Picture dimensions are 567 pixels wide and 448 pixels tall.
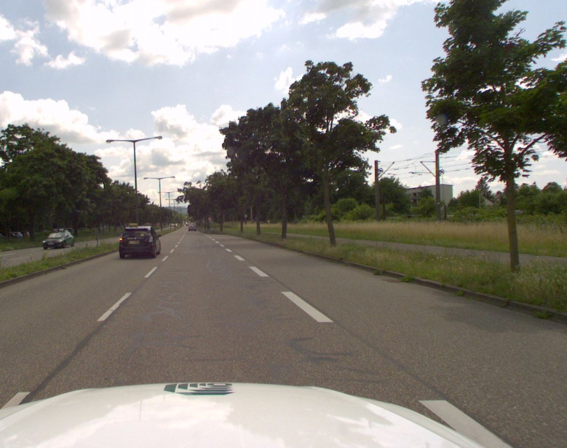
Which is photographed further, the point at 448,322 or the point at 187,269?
the point at 187,269

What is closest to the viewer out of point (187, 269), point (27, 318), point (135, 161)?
point (27, 318)

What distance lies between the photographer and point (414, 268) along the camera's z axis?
12630 millimetres

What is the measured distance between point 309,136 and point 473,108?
471 inches

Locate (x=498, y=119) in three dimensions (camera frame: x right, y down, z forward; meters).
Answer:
(3.92, -1.96, 9.04)

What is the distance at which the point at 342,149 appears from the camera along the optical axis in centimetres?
2020

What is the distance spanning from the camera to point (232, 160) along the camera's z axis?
36059mm

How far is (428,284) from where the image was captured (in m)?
11.1

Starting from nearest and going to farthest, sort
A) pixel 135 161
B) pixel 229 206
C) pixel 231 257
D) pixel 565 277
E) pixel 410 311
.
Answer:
1. pixel 410 311
2. pixel 565 277
3. pixel 231 257
4. pixel 135 161
5. pixel 229 206

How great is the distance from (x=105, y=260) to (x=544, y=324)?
52.6 feet

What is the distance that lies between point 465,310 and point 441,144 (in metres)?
4.77

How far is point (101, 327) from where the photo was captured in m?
6.02

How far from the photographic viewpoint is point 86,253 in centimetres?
1815

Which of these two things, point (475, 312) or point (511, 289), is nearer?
point (475, 312)

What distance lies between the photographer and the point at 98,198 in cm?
6349

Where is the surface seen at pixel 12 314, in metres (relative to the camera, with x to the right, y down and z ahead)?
(-4.77, 1.59, 6.51)

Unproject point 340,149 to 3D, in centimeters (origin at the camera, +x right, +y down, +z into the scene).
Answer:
(240, -340, 2029)

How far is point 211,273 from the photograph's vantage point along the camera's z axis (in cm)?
1320

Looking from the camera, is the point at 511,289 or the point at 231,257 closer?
the point at 511,289

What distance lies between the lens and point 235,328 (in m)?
6.16

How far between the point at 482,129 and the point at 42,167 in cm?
4241

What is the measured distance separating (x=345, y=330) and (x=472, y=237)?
1977 cm

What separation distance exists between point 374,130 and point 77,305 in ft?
59.8
